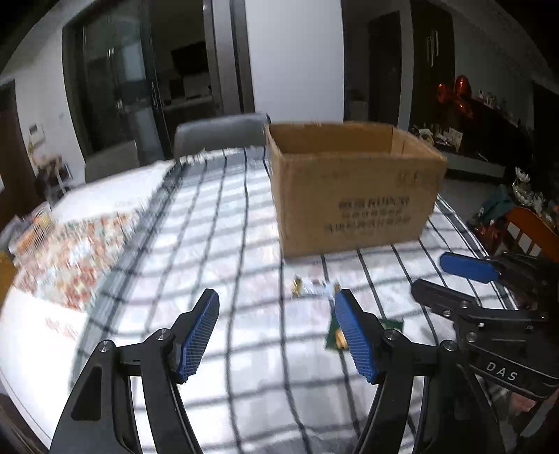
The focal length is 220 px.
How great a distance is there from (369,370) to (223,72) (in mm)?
1668

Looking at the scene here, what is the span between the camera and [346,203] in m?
0.237

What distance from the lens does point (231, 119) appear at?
2.195 feet

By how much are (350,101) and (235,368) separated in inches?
144.66

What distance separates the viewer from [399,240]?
29.7cm

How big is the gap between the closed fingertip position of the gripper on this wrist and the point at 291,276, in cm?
15.1

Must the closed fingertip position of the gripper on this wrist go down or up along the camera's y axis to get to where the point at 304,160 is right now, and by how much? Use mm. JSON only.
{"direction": "up", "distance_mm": 109}

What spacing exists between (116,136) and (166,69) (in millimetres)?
2282

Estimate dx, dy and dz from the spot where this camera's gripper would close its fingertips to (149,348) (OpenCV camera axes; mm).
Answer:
(-50, 8, -66)

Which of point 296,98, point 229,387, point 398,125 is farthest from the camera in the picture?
point 398,125

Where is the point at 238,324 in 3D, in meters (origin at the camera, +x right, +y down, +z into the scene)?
(-0.045, 0.101, 0.232)

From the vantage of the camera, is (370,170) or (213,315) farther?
(370,170)

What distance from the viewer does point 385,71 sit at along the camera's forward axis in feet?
6.613

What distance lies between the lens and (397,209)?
25.2cm

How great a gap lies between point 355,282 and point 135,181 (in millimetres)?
704

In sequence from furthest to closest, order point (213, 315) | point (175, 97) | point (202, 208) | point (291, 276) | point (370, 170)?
point (175, 97), point (202, 208), point (291, 276), point (370, 170), point (213, 315)

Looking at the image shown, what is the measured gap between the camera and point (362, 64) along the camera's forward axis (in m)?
2.401

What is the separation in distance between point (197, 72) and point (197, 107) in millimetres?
720

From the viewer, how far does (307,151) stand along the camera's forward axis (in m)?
0.332

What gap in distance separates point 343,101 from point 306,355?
1481mm

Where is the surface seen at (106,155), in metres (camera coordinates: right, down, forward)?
(-0.739, -0.355, 0.657)

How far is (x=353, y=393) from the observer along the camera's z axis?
0.162 m

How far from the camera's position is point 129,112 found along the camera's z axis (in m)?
1.167

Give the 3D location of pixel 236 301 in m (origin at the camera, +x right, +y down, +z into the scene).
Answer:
(-0.051, 0.079, 0.256)

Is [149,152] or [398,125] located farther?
[398,125]

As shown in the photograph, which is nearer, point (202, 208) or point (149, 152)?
point (202, 208)

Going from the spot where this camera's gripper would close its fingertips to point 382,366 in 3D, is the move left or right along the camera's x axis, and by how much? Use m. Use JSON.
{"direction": "right", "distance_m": 0.038}
